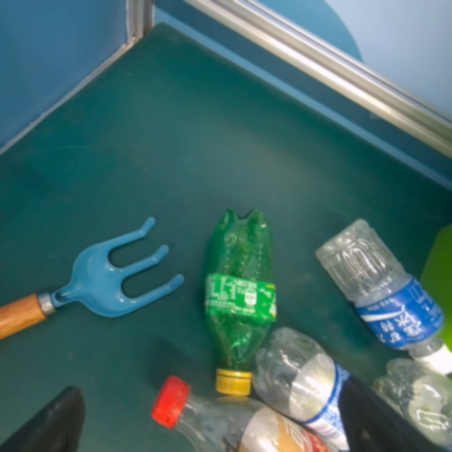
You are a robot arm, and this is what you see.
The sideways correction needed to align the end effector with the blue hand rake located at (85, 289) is 10.6 cm left.
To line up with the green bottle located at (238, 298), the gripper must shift right.
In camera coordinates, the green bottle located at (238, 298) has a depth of 22.5 cm.
